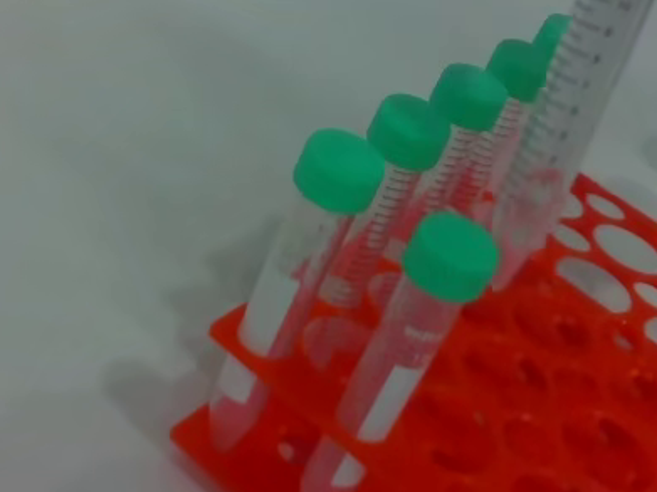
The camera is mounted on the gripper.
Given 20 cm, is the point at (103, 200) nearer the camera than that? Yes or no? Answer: no
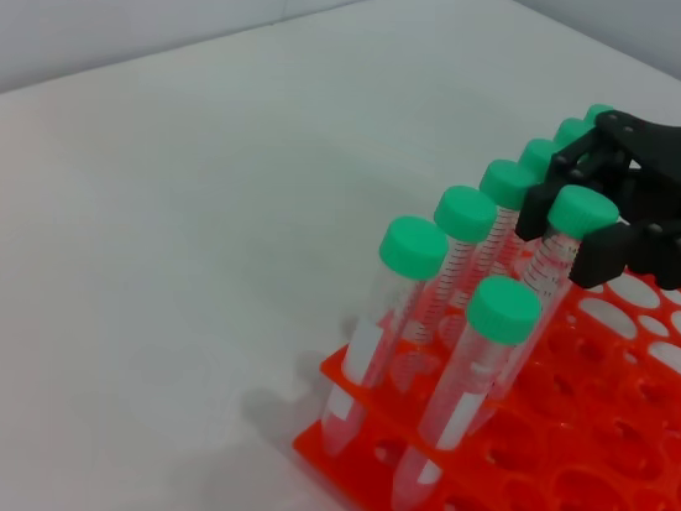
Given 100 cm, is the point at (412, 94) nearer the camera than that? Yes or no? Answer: yes
